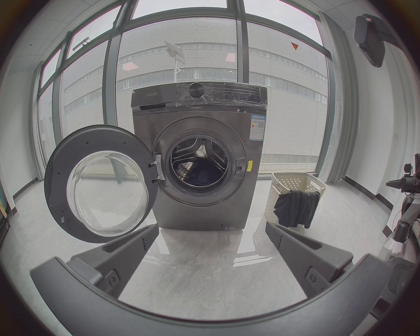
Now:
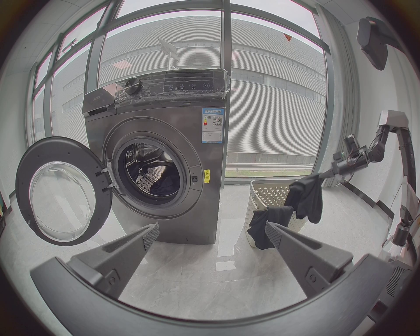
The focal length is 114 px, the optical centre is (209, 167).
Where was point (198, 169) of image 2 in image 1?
[243, 160]
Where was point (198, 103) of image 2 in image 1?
[248, 110]
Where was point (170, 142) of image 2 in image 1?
[224, 138]
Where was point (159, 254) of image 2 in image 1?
[195, 242]
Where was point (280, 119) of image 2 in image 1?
[288, 121]
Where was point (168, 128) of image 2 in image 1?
[224, 127]
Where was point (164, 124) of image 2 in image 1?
[221, 124]
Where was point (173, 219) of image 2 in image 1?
[214, 205]
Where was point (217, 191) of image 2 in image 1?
[255, 179]
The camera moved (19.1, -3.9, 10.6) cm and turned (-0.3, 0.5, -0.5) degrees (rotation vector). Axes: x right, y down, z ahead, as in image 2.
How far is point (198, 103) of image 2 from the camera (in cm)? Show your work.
Same point in image 1: (248, 110)
Lens distortion: too large to triangulate
Estimated depth ≈ 31.1 cm
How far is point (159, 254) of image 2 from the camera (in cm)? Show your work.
Same point in image 1: (195, 242)
Lens distortion: too large to triangulate
Estimated depth ≈ 52.2 cm
